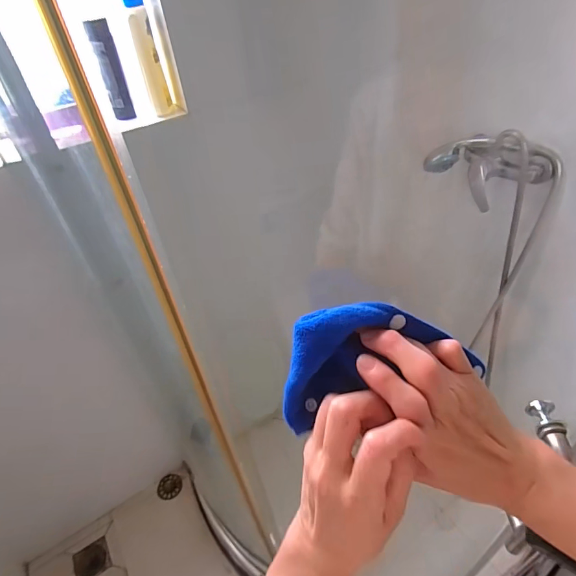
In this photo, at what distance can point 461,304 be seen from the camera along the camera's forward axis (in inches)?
38.54

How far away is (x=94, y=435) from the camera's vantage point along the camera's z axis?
118.3 cm

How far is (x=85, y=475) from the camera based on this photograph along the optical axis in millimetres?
1183

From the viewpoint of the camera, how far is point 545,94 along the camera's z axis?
842 millimetres

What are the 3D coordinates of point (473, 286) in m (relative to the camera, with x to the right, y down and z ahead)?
(0.452, -0.004, 0.959)

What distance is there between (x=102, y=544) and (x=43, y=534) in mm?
190

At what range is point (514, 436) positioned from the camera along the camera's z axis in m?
0.28

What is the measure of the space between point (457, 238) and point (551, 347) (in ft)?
1.22

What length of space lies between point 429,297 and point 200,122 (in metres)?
0.67

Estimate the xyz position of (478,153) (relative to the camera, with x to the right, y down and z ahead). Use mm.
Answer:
(401, -283, 828)

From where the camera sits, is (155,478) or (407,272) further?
(155,478)

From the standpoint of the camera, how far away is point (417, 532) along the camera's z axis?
3.780 feet

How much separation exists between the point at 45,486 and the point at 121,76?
3.463ft

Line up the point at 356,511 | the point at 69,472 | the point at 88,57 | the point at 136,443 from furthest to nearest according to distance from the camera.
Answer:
the point at 136,443
the point at 69,472
the point at 88,57
the point at 356,511

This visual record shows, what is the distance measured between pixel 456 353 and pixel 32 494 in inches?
48.03

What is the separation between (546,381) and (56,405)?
1.29 m

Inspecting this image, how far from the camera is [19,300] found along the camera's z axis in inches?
39.03

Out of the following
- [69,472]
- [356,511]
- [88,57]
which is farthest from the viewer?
[69,472]

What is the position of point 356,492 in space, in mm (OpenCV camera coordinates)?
(40, 118, 231)

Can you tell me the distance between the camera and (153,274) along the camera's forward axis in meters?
0.32

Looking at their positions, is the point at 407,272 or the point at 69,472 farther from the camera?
the point at 69,472

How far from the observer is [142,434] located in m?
1.29
